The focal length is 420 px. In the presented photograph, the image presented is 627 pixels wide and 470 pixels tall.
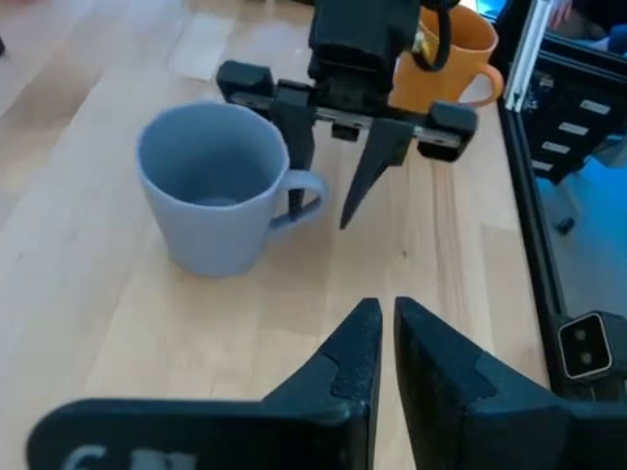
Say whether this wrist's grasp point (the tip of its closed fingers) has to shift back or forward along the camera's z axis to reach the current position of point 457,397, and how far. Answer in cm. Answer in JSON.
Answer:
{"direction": "back", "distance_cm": 4.9}

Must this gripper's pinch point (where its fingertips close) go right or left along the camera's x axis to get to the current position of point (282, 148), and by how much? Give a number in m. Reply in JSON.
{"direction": "left", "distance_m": 0.037}

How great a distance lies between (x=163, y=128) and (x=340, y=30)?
0.123m

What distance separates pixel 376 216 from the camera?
0.383m

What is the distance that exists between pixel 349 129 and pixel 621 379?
0.269 meters

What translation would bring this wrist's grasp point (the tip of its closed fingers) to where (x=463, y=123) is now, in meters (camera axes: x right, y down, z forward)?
(0.083, -0.095, 0.170)

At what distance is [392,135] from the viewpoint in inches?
11.20

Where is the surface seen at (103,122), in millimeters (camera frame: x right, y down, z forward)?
(-182, -99, 382)

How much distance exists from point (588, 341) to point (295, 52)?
16.31 inches

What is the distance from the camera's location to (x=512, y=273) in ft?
1.240

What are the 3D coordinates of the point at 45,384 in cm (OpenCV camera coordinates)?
(-16.1, 9.0, 26.3)

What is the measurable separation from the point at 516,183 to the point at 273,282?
0.968 feet

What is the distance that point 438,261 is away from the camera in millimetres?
368

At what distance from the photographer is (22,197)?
0.328 metres

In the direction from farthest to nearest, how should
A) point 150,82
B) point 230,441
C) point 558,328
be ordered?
1. point 150,82
2. point 558,328
3. point 230,441

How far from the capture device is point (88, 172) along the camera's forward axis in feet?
1.148

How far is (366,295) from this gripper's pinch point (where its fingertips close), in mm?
231

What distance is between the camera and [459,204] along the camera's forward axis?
41.0cm

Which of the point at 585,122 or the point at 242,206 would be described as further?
the point at 585,122

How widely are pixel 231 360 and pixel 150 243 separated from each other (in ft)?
0.360

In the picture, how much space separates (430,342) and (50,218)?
328 millimetres

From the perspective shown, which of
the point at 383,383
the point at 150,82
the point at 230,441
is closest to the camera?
the point at 230,441

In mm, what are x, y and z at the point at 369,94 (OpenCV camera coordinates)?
(39, -97, 291)

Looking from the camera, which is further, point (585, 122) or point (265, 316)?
point (585, 122)

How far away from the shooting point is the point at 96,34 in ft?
1.449

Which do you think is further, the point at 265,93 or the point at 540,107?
the point at 540,107

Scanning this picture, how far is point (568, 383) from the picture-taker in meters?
0.310
